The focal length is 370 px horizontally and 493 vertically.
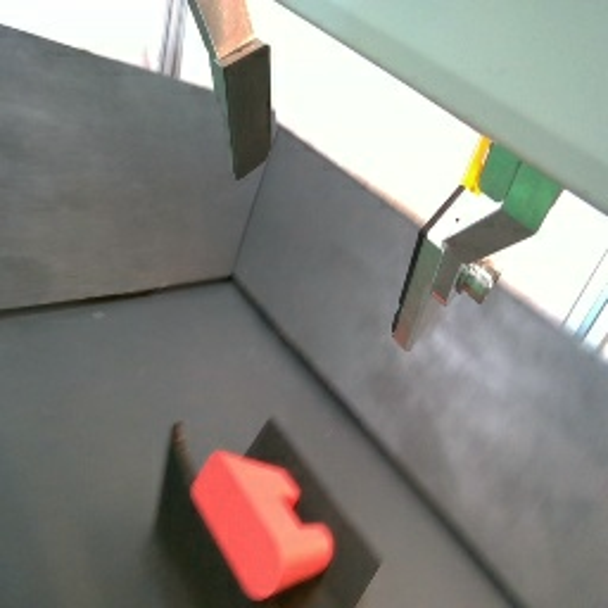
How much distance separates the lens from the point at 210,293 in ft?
1.593

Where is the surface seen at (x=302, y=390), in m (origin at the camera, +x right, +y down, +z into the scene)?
(0.007, 0.071, 0.420)

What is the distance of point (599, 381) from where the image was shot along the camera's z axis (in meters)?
0.367

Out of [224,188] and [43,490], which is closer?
[43,490]

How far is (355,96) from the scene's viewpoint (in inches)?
24.29

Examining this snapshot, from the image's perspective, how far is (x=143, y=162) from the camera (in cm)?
43.8

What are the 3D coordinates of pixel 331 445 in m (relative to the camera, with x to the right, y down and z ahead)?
(0.035, 0.105, 0.376)

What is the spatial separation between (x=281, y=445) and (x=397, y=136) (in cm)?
42.7

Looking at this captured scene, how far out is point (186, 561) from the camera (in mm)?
232

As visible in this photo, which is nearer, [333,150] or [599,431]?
[599,431]

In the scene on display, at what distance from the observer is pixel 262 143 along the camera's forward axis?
0.158 meters

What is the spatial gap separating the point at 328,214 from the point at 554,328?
0.287 meters

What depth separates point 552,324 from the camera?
1.311 ft

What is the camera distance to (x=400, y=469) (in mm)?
383

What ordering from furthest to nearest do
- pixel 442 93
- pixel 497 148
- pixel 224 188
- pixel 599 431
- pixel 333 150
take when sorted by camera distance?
pixel 333 150 → pixel 224 188 → pixel 599 431 → pixel 497 148 → pixel 442 93

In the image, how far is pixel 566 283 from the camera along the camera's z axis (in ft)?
1.532

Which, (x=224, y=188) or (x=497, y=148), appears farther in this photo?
(x=224, y=188)

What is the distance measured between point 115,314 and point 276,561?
0.290 meters

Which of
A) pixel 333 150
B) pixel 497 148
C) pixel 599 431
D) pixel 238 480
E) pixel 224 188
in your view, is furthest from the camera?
pixel 333 150

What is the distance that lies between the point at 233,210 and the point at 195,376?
223 millimetres

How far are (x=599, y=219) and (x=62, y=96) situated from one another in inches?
24.21

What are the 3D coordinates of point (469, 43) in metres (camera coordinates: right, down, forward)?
(0.029, -0.033, 0.062)

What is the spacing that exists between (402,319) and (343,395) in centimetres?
30.4
